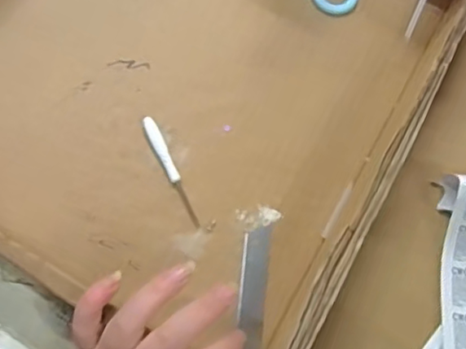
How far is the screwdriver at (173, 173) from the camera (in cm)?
40.8
